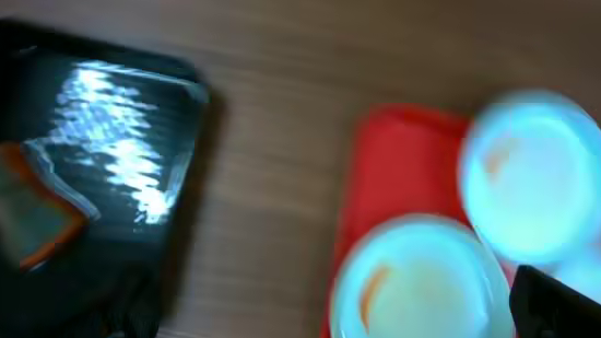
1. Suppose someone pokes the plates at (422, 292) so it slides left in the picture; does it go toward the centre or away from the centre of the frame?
toward the centre
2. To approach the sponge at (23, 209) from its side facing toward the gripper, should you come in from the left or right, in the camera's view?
right
